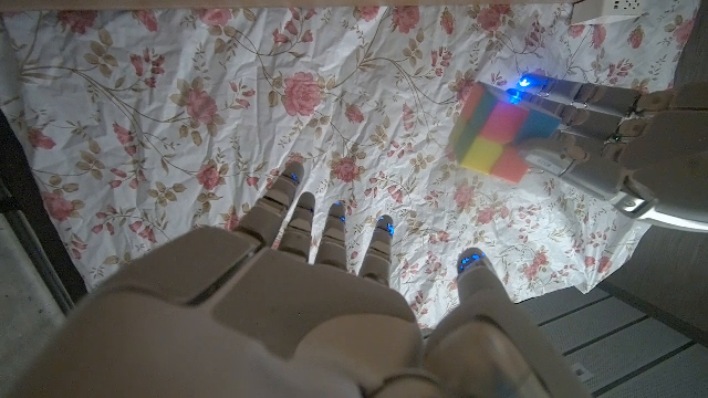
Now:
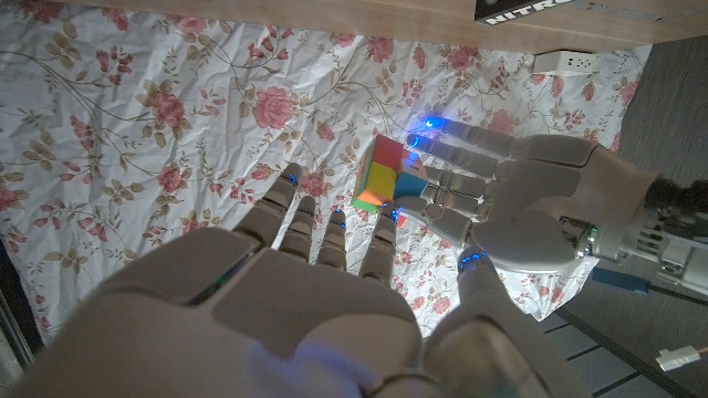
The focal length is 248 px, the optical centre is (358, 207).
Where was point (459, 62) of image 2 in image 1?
[490, 22]
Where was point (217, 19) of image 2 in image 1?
[240, 7]
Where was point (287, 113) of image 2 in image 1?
[315, 98]
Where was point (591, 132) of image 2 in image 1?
[640, 82]
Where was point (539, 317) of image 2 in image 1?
[584, 289]
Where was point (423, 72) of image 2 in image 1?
[451, 38]
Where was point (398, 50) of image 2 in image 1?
[425, 17]
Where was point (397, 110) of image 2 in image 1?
[427, 81]
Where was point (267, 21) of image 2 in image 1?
[289, 3]
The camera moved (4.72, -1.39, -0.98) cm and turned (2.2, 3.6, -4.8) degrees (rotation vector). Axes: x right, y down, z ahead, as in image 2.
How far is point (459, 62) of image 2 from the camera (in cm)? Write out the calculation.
Match in image 1: (490, 22)
Lens distortion: small, but non-square pixels can throw off triangulation
Depth by eye ~ 61.4 cm
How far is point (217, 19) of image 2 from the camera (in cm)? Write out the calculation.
Match in image 1: (240, 7)
Lens distortion: small, but non-square pixels can throw off triangulation
Depth by eye ~ 44.7 cm
